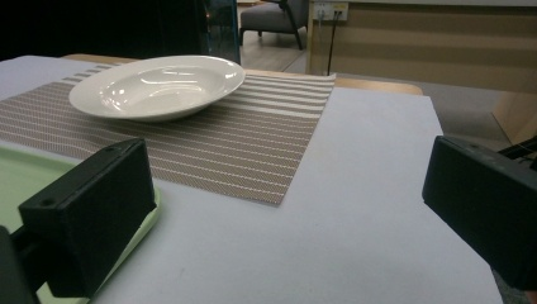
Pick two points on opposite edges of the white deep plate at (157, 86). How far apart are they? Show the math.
Actual span ≈ 19.9 cm
Edges: (68, 100), (243, 78)
Span in pixels = √((243 - 68)² + (100 - 78)²) = 176 px
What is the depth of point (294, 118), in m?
0.33
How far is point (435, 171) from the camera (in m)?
0.08
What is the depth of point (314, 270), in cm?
16.8
